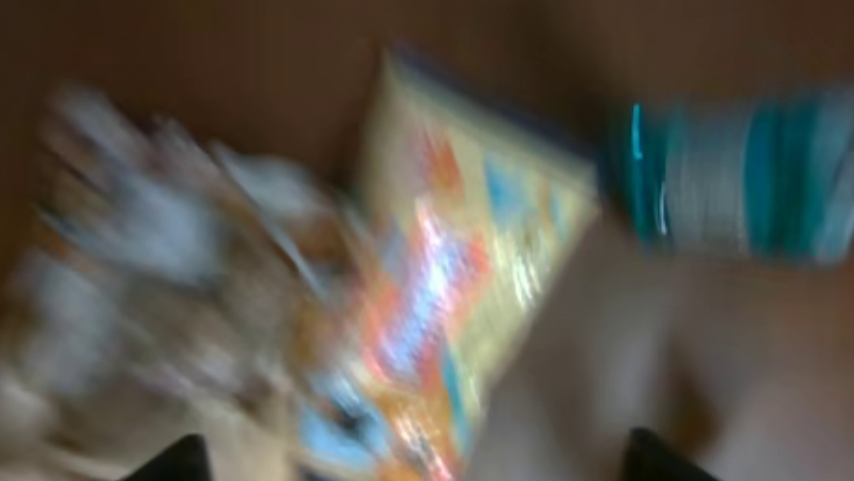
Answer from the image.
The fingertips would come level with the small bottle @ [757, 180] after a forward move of 22.5 cm.
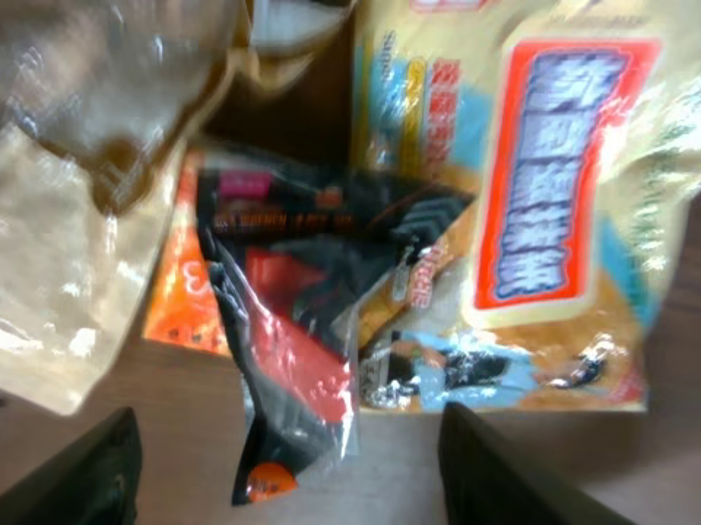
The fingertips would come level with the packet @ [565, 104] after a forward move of 7.5 cm.
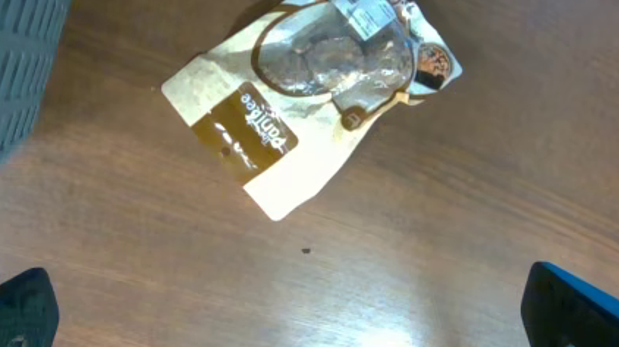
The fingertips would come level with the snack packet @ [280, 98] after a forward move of 30.5 cm.
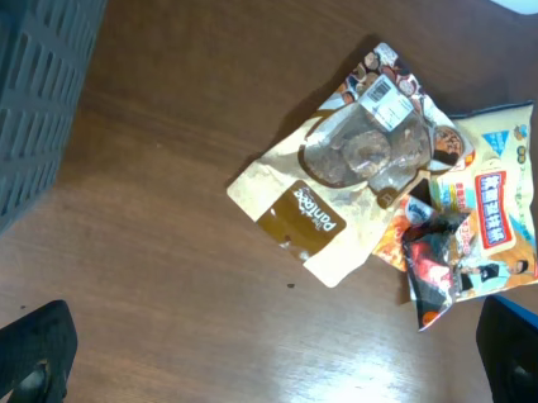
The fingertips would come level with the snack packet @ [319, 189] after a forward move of 29.8 cm.
